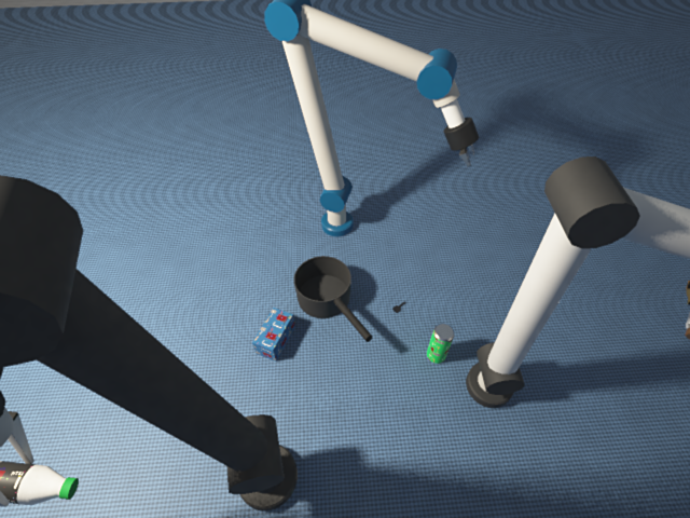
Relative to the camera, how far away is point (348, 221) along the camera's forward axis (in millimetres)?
1464

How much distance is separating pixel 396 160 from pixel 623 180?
2.953ft

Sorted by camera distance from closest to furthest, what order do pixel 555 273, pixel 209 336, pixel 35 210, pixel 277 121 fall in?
pixel 35 210, pixel 555 273, pixel 209 336, pixel 277 121

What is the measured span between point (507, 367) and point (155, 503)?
857 mm

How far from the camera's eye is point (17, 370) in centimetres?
115.4

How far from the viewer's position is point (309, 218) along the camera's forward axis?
1.525 m

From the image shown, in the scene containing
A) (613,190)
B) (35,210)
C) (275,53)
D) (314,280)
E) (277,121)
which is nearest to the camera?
(35,210)

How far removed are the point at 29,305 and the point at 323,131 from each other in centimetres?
98.8

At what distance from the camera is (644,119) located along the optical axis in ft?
6.301

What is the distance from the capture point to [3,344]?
0.314 m

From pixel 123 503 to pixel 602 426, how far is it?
116.3cm

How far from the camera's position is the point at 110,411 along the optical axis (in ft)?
3.541

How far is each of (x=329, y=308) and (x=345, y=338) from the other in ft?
0.327

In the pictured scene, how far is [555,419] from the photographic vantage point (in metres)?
1.058

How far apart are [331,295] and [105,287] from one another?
728 millimetres

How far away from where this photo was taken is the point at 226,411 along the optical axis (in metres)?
0.634

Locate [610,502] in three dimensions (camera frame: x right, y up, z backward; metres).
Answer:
(0.601, -0.550, -0.940)

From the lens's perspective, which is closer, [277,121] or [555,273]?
[555,273]

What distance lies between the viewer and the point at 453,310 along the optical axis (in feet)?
4.161

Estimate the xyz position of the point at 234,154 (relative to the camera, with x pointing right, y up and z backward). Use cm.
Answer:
(-47.1, 44.4, -177.2)

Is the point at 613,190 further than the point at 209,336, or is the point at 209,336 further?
the point at 209,336

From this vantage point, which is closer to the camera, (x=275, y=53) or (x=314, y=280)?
(x=314, y=280)

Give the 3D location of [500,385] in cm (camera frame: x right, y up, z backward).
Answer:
(37.0, -30.1, -98.7)
